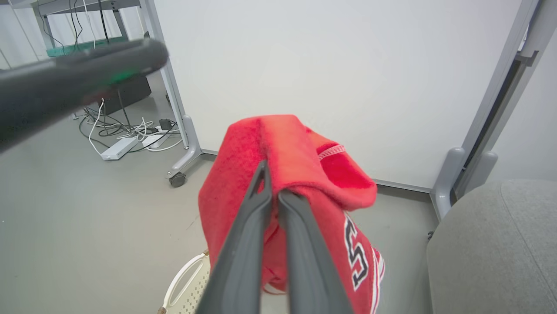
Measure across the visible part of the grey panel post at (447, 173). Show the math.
Actual span ≈ 20.5 cm
Edge pixels: (436, 213), (455, 147)
Apparent span = √((455 - 436)² + (213 - 147)²) = 69 px
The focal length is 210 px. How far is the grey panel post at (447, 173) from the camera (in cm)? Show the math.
Depth = focal length × actual span / apparent span = 210 × 20.5 / 69 = 62.4 cm
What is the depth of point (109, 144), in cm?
123.0
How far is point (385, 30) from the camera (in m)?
0.50
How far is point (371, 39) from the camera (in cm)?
52.4
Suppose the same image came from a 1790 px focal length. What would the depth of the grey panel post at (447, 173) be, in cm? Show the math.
Depth = focal length × actual span / apparent span = 1790 × 20.5 / 69 = 531.8 cm
